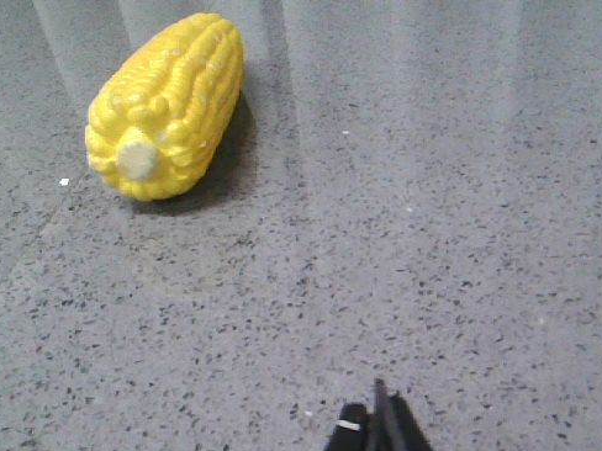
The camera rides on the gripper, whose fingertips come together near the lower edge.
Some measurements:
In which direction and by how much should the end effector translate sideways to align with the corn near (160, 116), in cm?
For the corn near (160, 116): 8.1 centimeters left.
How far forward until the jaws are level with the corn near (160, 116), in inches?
Around 5.4 inches forward.
